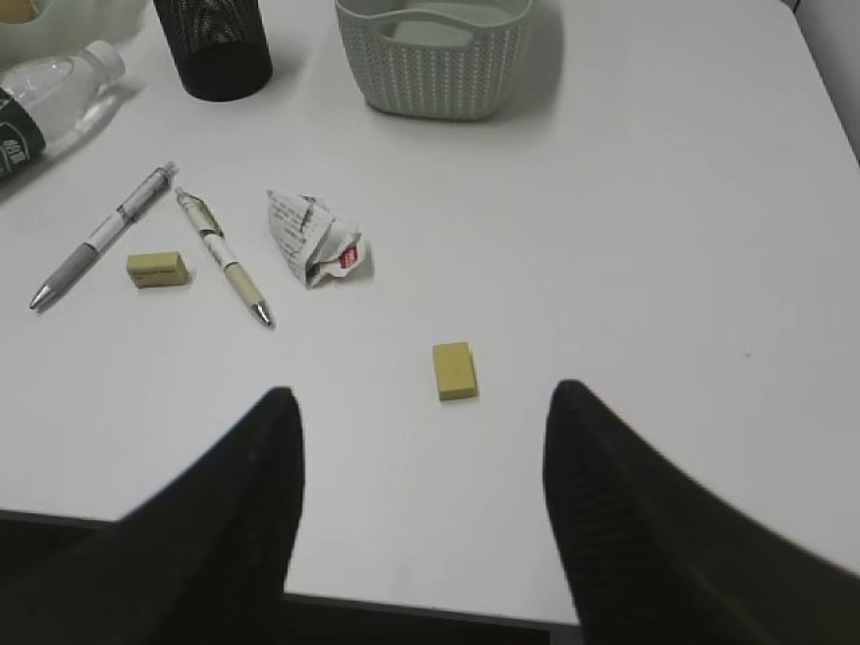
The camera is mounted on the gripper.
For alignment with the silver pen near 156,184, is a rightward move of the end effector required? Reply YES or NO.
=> NO
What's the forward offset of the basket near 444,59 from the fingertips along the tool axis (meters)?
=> Estimated 0.405 m.
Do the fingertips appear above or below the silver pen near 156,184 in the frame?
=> In the frame, the fingertips are below the silver pen near 156,184.
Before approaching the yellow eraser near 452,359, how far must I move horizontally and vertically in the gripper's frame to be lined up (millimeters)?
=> You'd move 19 mm to the right and 117 mm down.
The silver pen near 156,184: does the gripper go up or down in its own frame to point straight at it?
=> For pointing at the silver pen near 156,184, the required vertical shift in the gripper's own frame is down.
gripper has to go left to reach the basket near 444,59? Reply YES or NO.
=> NO
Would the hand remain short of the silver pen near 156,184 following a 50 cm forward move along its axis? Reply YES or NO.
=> NO
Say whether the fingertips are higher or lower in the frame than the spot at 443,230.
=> The fingertips are lower in the frame.
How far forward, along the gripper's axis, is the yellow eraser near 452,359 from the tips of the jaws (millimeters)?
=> The yellow eraser near 452,359: 232 mm.
